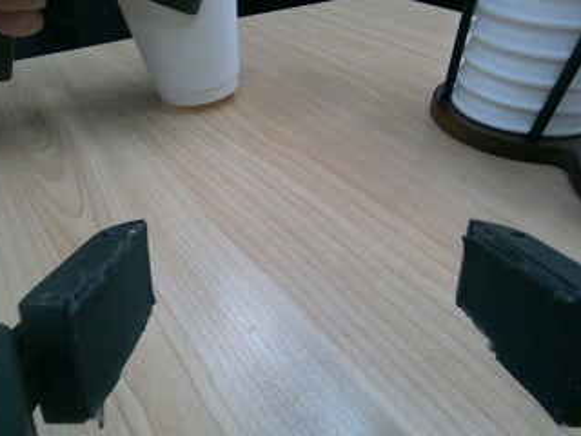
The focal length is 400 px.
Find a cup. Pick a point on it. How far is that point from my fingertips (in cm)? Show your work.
Where the fingertips would meet: at (300, 248), depth: about 11.2 cm
Cup: at (186, 42), depth: about 24.8 cm
Forward = object depth - fingertip depth = 24.8 - 11.2 = 13.6 cm
Right of the fingertips: about -6.1 cm
Down from the fingertips: about -12.0 cm
Straight-line distance = sqrt(forward^2 + right^2 + down^2) = sqrt(13.6^2 + (-6.1)^2 + (-12.0)^2) = 19.1 cm
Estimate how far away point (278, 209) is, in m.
0.20
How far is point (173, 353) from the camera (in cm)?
14.2
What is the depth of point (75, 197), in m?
0.21
